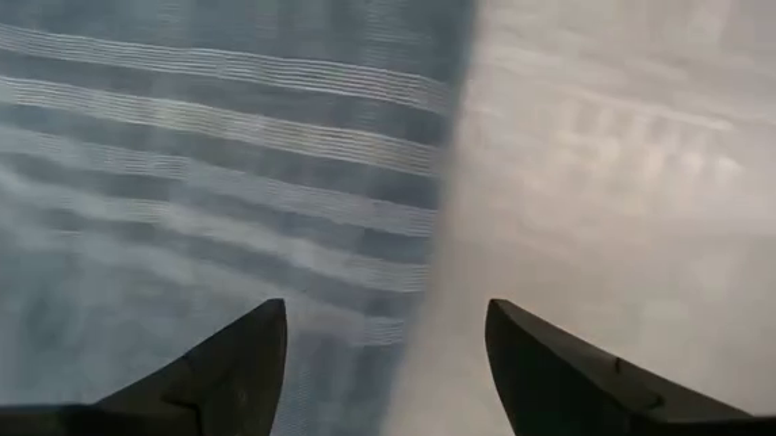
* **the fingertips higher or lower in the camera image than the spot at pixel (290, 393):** Higher
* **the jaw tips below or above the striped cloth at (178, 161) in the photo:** Below
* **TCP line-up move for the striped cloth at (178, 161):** Left 74 mm; up 28 mm
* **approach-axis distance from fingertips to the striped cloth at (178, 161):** 68 mm
